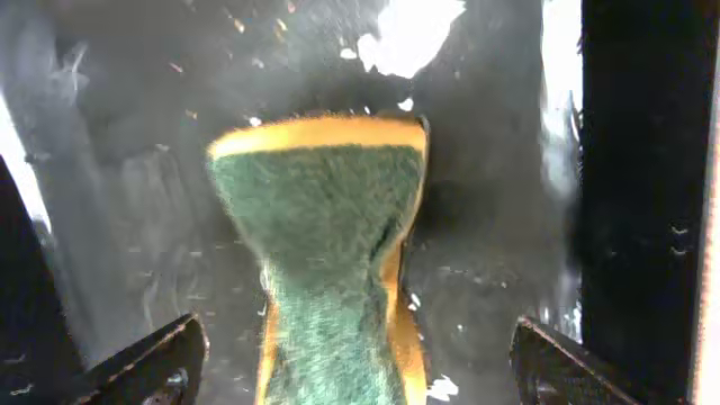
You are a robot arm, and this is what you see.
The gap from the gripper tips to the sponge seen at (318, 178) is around 4 centimetres.
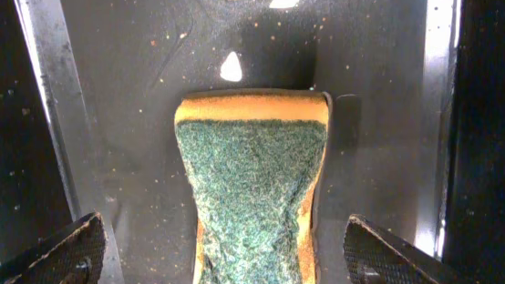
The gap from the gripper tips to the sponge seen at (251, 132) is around 3 centimetres.
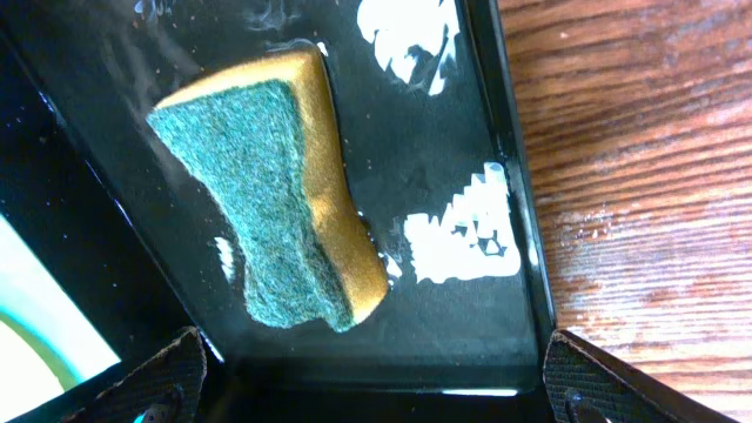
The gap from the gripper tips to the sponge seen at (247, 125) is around 7 centimetres.
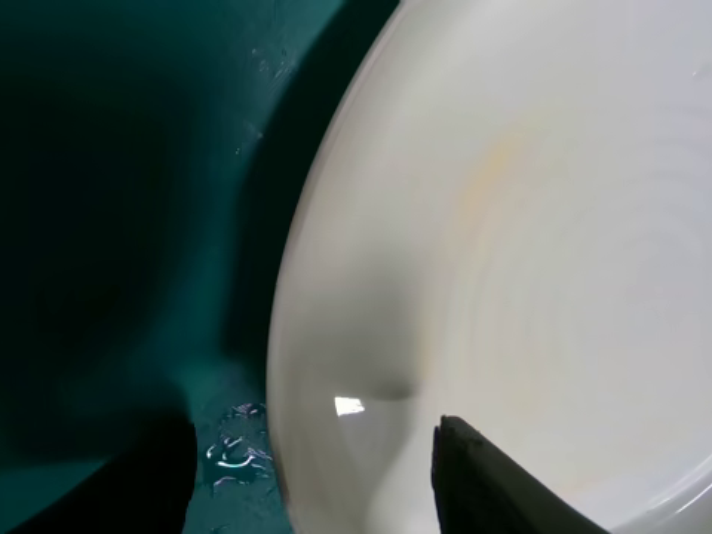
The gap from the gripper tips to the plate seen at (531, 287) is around 6 centimetres.
